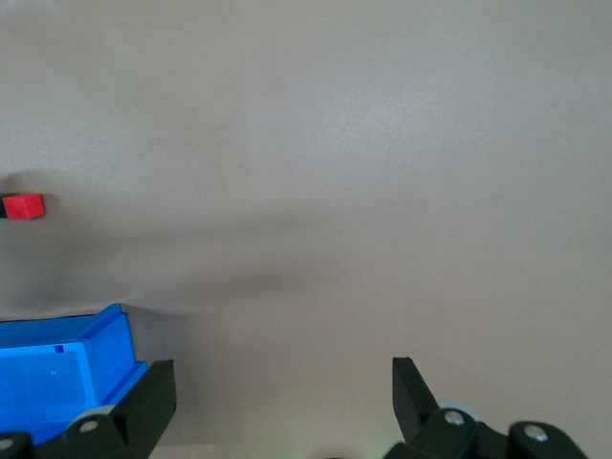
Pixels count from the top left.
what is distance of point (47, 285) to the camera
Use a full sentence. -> The depth of point (47, 285) is 0.66 m.
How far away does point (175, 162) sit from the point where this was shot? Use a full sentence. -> From the viewpoint of this photo, point (175, 162) is 0.60 m away.
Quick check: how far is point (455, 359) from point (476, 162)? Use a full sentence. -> As the crow flies, point (455, 359) to point (476, 162) is 0.34 m.
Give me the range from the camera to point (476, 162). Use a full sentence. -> The estimated depth of point (476, 162) from the camera is 0.58 m.
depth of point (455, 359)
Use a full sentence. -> Along the camera's viewing axis, point (455, 359) is 0.65 m out.
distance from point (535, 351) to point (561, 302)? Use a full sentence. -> The vector from point (535, 351) to point (561, 302) has a length of 0.10 m.
